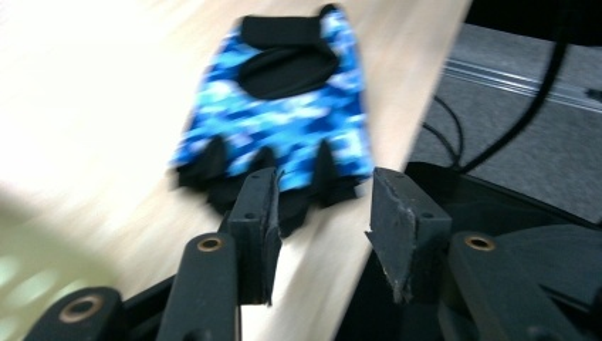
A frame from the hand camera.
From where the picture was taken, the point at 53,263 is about 9.8 cm away.
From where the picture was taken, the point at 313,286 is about 12.7 cm away.
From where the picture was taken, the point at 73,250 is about 11.0 cm away.
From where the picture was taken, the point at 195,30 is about 22.7 cm away.
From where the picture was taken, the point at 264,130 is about 13.5 cm away.
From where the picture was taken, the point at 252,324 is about 12.1 cm away.
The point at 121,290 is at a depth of 12.9 cm.
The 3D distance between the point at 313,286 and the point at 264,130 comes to 6.9 cm.
